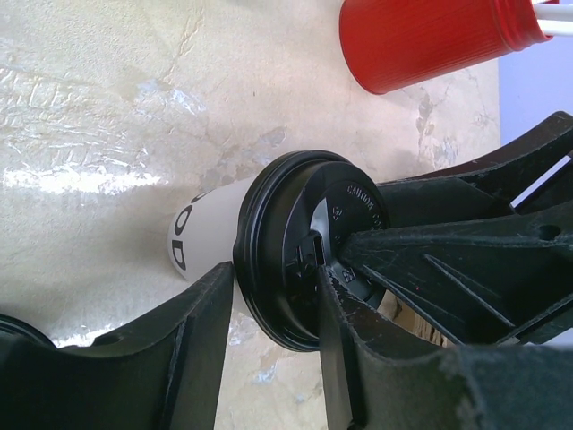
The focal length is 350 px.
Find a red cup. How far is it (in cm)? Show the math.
Position in the image: (400, 44)
Endpoints: (342, 47), (526, 47)
Apparent size = 526 − 342 = 184 px
True size ≈ 15.3 cm
Depth = focal length × true size ÷ apparent size = 350 × 15.3 ÷ 184 = 29.1 cm
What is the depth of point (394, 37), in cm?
30.3
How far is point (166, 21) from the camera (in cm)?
22.3
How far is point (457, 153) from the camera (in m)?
0.515
